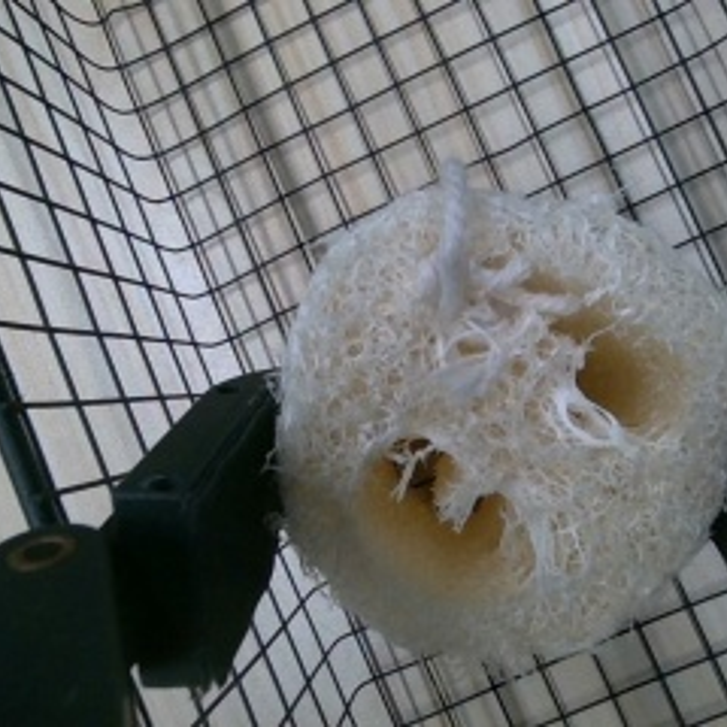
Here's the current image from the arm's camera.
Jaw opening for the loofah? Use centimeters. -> 5.1 cm
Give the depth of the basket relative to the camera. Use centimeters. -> 17.3 cm
